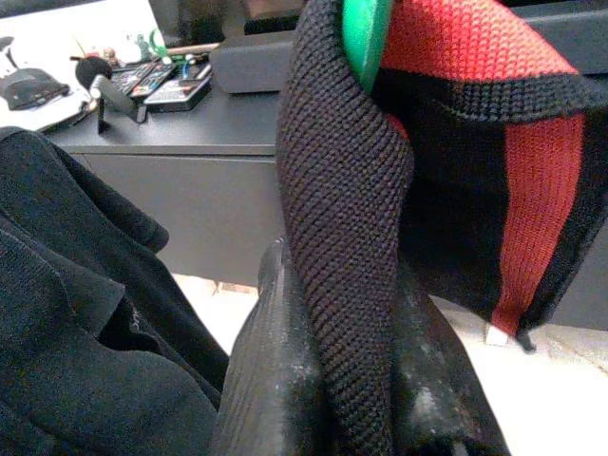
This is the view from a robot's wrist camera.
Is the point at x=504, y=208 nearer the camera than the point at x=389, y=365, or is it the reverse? The point at x=389, y=365.
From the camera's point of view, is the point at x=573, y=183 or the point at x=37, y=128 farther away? The point at x=37, y=128.
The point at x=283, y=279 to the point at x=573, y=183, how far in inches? 2.1 in.
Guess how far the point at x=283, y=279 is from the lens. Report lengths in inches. 2.6 in.
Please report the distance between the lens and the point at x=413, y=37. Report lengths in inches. 2.3 in.
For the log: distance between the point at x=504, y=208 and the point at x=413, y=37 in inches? 1.7 in.
